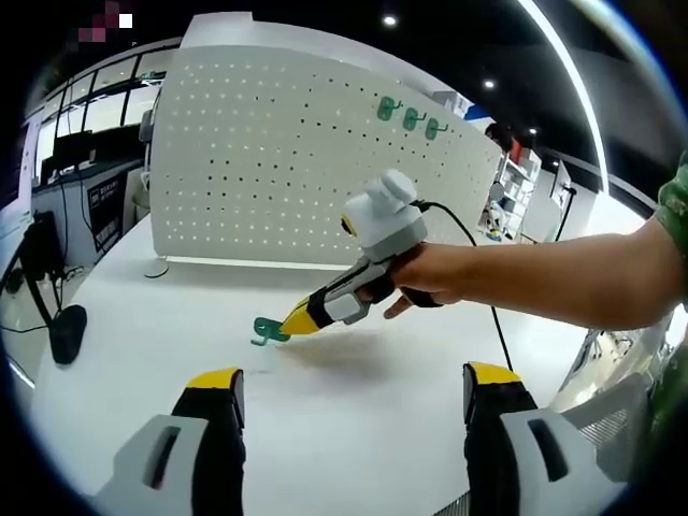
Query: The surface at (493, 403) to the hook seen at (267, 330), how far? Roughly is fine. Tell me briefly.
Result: Just about 230 mm.
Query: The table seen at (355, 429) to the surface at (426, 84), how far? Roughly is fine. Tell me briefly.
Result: Just about 3635 mm.
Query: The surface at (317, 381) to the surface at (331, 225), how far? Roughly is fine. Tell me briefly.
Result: Just about 263 mm.
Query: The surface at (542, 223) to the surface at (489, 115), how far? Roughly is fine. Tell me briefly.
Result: Just about 2385 mm.
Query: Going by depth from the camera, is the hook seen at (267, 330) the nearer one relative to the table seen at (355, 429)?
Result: No.
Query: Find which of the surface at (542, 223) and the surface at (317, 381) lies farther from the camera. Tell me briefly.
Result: That's the surface at (542, 223).
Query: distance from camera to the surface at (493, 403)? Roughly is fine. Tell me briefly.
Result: I'd estimate 62 mm.
